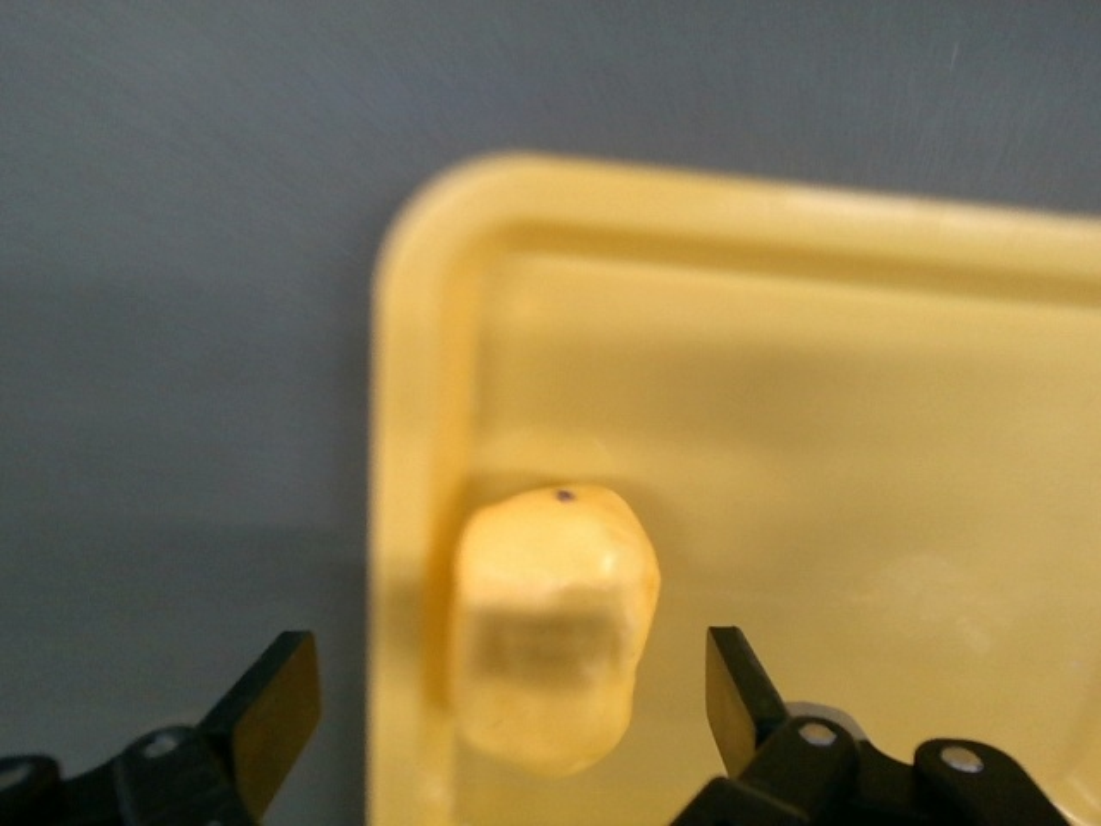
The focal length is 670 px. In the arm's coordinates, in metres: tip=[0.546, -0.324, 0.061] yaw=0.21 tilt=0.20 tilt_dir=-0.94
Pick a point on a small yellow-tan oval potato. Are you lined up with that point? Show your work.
Small yellow-tan oval potato: pixel (556, 618)
Where the gripper would land: (512, 639)
Gap right in the picture ≈ 0.011 m
Gap up in the picture ≈ 0.006 m
Picture right, in the arm's axes = (cos(yaw), sin(yaw)) = (cos(0.21), sin(0.21)) = (0.978, 0.208)
Picture up, in the arm's axes = (-sin(yaw), cos(yaw)) = (-0.208, 0.978)
Move = gap right × picture right + gap up × picture up = 0.011 × (0.978, 0.208) + 0.006 × (-0.208, 0.978) = (0.010, 0.008) m
Target = tip + move = (0.546, -0.324) + (0.010, 0.008) = (0.556, -0.316) m
Distance to move = √(0.010² + 0.008²) = 0.013 m
Lined up (within 0.02 m)? 0.013 < 0.02, so yes
